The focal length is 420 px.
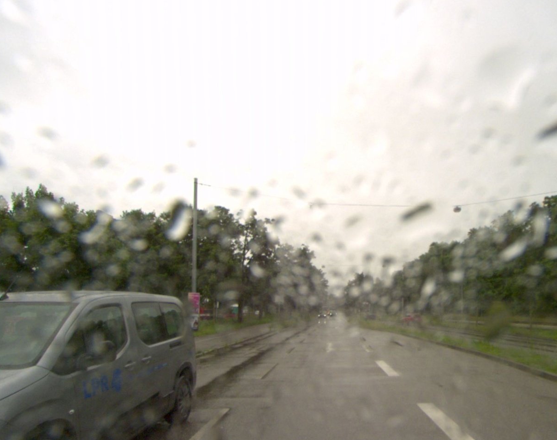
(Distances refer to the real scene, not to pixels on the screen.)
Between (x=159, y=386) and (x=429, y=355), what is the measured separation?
11391mm

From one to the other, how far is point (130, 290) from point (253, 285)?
13083 millimetres

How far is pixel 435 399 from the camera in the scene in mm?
6885

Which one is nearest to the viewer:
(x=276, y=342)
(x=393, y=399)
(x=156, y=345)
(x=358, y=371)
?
(x=156, y=345)

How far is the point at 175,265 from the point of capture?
125ft

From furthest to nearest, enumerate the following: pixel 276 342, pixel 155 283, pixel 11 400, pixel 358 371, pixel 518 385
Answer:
pixel 155 283, pixel 276 342, pixel 358 371, pixel 518 385, pixel 11 400

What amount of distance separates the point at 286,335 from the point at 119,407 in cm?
2515

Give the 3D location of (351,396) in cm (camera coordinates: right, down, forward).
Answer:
(139, 335, 747)

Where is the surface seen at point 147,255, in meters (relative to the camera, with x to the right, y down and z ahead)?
(-10.40, 3.11, 35.50)

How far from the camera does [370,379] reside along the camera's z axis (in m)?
9.12

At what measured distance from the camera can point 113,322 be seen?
4375mm

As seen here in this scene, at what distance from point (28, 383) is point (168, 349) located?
2425 mm

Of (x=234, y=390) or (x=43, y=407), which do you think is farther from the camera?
(x=234, y=390)

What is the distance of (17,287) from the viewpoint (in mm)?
25537

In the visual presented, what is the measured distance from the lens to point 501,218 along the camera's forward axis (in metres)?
71.3

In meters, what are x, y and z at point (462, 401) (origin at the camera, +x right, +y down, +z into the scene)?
(3.20, 3.10, 6.52)

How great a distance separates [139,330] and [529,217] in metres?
77.1

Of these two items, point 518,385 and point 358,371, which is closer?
point 518,385

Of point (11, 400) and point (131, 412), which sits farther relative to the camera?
point (131, 412)

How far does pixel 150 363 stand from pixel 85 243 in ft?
39.8

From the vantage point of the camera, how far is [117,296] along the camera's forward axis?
38574 millimetres

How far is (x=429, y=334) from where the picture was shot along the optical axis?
21.3 metres

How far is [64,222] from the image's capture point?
53.3 ft
